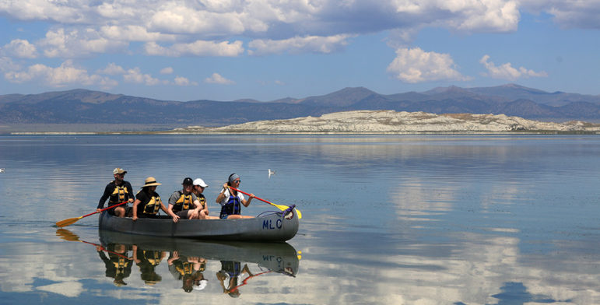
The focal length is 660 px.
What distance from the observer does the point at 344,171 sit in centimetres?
4991

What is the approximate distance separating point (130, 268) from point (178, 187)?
20.9 metres

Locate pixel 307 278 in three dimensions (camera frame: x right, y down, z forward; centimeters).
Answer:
(18, 295, 1538)

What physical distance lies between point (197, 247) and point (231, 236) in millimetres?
1090

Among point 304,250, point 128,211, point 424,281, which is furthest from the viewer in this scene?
point 128,211

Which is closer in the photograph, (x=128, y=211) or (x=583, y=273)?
(x=583, y=273)

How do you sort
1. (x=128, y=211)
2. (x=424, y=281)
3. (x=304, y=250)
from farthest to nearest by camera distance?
(x=128, y=211)
(x=304, y=250)
(x=424, y=281)

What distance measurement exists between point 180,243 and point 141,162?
45.8 meters

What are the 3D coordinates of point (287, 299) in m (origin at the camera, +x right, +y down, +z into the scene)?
(-0.26, 3.04, 13.60)

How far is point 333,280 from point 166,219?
7.27 m

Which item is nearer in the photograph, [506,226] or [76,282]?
[76,282]

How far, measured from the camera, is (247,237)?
19.8 meters

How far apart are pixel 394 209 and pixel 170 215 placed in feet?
34.0

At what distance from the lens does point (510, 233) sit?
21.5 meters

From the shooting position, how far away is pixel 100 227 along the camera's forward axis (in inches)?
897

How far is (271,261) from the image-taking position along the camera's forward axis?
691 inches

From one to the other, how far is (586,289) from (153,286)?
9440 millimetres

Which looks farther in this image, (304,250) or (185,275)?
(304,250)

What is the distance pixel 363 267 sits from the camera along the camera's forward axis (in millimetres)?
16391

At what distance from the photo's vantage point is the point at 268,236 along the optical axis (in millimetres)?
19641

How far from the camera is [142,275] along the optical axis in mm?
15836

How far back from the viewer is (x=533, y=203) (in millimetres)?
29359

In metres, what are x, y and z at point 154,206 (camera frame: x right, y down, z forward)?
(-4.68, 1.74, 21.19)
